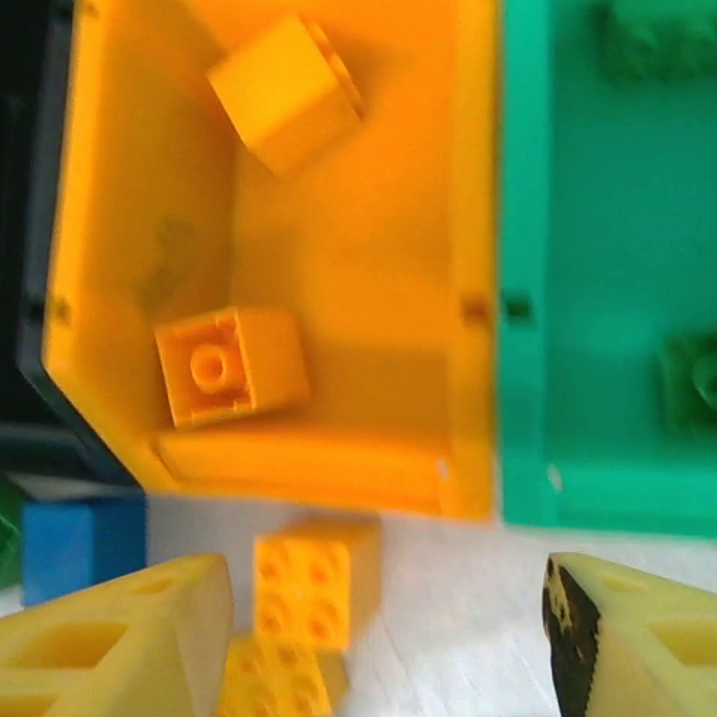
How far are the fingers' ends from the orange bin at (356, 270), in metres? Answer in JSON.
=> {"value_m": 0.146}
